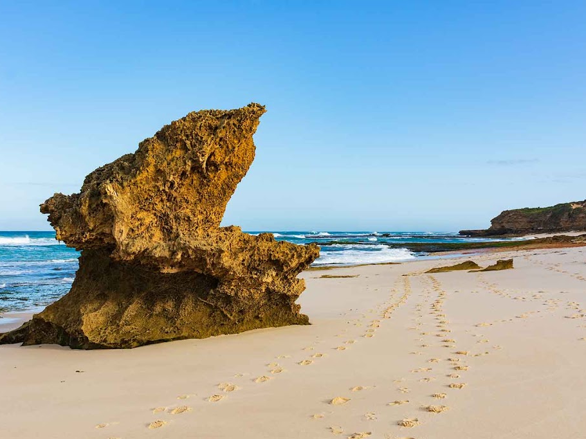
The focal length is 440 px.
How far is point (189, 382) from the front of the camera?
159 inches

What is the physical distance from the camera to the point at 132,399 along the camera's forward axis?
12.0 ft

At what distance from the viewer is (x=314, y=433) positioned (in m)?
2.90

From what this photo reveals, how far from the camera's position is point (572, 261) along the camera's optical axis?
1501 centimetres

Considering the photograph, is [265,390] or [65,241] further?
[65,241]

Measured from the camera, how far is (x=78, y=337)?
18.3ft

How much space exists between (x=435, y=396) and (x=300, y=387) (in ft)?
3.62

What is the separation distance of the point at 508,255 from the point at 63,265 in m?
23.7

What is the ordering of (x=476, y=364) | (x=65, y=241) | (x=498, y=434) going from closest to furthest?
(x=498, y=434)
(x=476, y=364)
(x=65, y=241)

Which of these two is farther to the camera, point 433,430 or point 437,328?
point 437,328

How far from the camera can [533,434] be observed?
110 inches

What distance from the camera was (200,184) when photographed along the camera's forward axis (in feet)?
19.2

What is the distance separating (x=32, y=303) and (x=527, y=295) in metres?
12.0

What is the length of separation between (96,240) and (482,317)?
18.1 ft

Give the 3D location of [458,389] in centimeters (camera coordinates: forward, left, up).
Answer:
(354, -133, -137)

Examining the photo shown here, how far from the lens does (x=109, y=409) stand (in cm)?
348

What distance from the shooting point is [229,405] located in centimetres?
345

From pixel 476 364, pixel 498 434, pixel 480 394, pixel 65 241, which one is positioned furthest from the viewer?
pixel 65 241

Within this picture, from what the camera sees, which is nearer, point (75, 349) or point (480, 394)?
point (480, 394)

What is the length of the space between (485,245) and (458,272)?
76.8 feet

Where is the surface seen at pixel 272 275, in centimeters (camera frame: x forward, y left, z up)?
(608, 28, -77)

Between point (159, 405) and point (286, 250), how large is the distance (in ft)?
9.62

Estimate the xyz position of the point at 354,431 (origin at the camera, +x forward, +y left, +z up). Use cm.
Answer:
(288, -40, -138)
